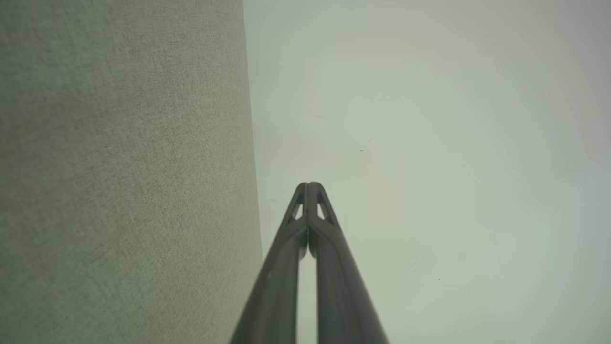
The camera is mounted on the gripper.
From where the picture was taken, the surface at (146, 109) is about 0.135 meters away.
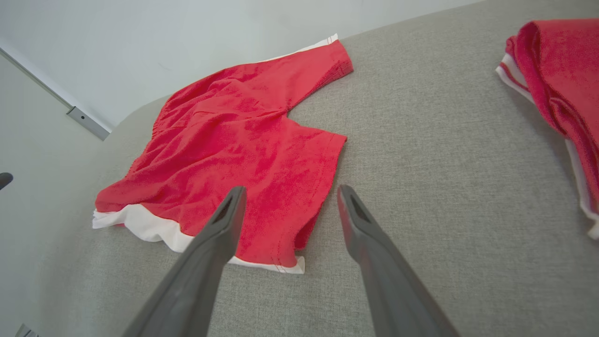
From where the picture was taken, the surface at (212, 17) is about 0.522 meters away.
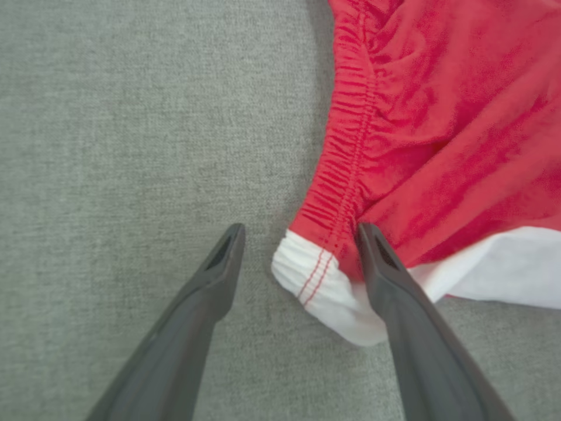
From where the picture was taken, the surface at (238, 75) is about 0.117 meters away.
